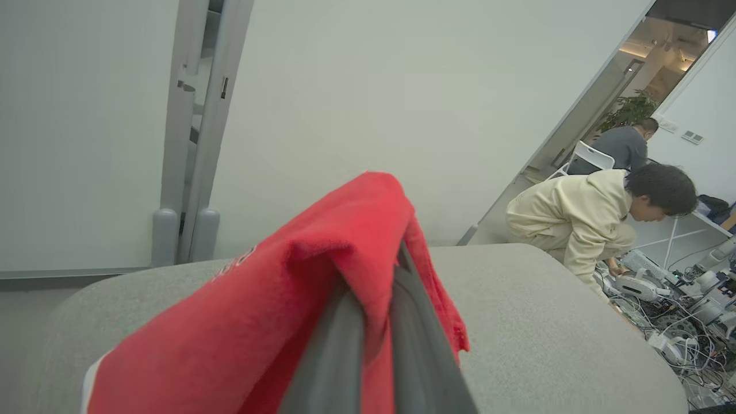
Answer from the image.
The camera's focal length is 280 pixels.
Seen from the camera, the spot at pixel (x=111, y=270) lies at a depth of 21 inches.
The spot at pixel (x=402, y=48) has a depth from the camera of 20 inches.
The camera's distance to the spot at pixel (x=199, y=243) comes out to 23 inches.
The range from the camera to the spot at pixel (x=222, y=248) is 24 inches.
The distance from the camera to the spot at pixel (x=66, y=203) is 17 inches.
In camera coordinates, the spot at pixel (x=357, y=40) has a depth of 18 inches.
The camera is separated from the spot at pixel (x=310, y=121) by 21 inches.
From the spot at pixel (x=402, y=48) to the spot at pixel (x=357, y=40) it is 3 inches.
